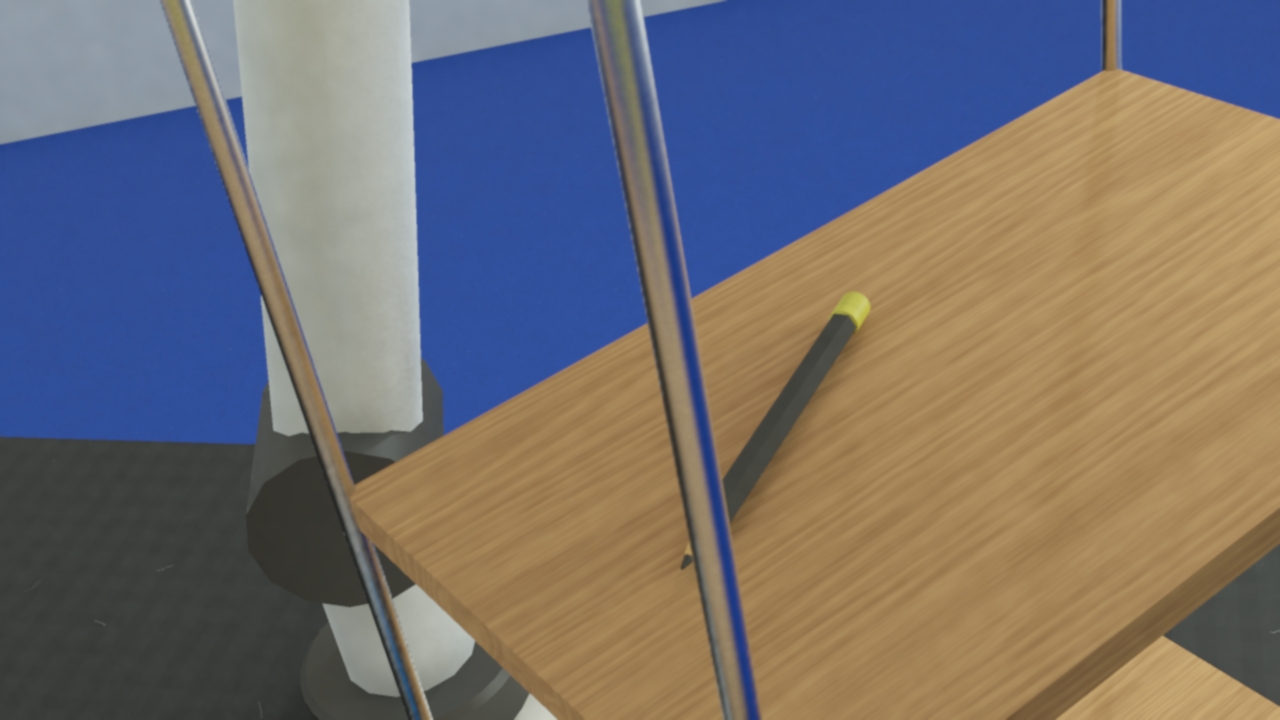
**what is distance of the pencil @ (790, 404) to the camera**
51.7 centimeters

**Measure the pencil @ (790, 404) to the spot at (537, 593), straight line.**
10.2 centimeters

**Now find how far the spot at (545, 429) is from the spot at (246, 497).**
59.9 centimeters

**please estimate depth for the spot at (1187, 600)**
44.6 centimeters

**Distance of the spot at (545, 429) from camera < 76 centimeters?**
yes

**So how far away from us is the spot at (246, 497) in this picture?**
109.2 centimeters

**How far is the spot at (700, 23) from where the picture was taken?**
350.8 centimeters

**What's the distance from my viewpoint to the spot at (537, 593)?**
47.8 centimeters

